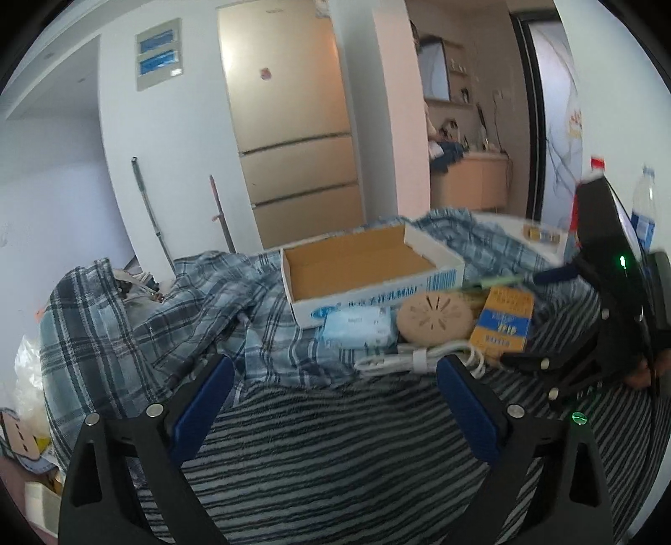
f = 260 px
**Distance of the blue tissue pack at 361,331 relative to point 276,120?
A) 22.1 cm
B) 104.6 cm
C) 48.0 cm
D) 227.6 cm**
B

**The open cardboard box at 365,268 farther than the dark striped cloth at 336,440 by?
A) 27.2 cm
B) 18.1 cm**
A

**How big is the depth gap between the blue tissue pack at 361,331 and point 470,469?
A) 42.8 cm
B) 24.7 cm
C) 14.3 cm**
C

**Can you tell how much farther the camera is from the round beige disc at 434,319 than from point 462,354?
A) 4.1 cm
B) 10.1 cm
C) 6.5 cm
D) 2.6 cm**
A

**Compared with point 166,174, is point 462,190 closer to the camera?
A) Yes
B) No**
B

